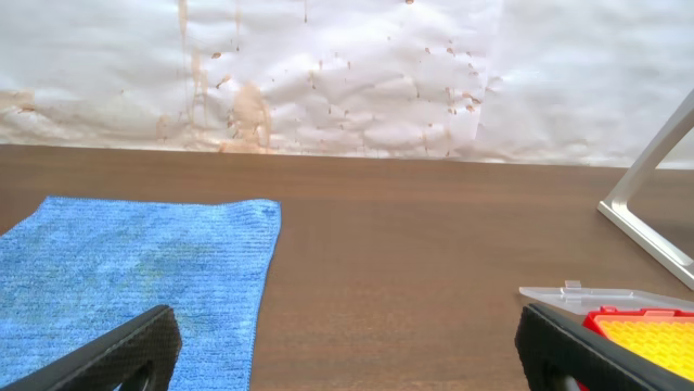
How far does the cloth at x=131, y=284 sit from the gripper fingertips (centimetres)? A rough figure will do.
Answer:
31
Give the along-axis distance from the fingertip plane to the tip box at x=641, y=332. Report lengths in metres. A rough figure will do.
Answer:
0.12
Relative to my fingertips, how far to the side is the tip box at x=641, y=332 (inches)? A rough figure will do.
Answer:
right by 8
